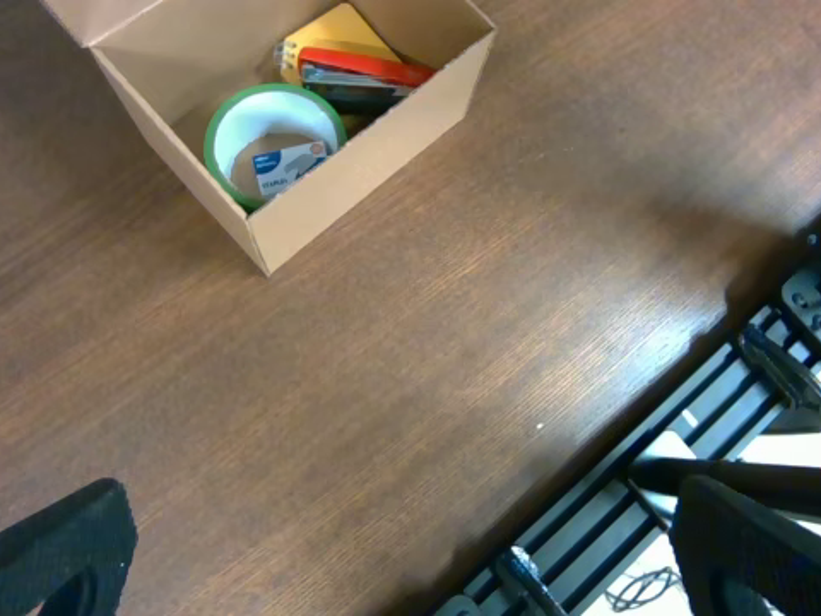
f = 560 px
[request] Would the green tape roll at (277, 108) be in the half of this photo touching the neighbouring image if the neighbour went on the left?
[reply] yes
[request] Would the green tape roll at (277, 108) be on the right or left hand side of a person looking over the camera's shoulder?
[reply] left
